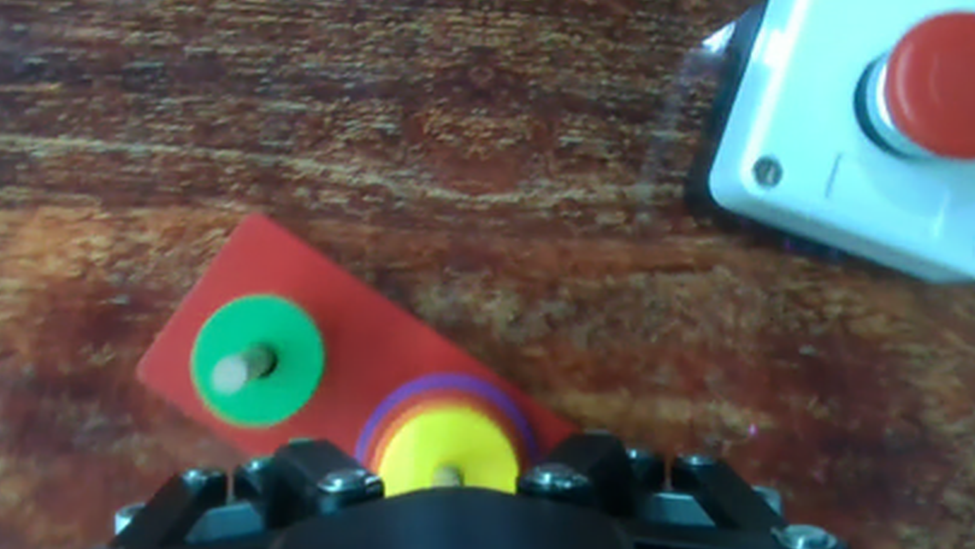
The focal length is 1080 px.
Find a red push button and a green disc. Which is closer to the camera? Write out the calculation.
Red push button: pixel (961, 73), depth ≈ 23.9 cm
Green disc: pixel (261, 319), depth ≈ 28.3 cm
Depths: 23.9 < 28.3
Closer to the camera: red push button
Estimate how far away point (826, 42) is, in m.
0.267
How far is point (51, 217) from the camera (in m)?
0.325
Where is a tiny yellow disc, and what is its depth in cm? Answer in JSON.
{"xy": [448, 446], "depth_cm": 27.2}
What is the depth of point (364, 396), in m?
0.314
